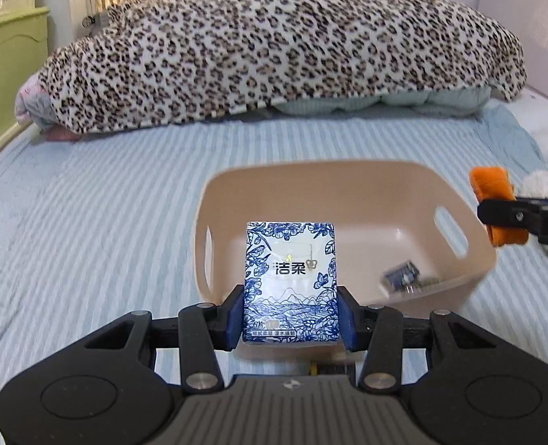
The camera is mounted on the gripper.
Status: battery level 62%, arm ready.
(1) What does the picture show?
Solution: A black gripper holds a blue-and-white pack in front of an open beige bin on a bed with a light blue striped sheet.
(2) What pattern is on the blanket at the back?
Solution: It has a dark spotted, leopard-like print on a pale background.
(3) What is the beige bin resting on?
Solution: The beige bin is resting on the striped bed sheet.
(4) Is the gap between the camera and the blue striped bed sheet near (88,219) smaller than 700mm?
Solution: Yes
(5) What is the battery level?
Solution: 62%
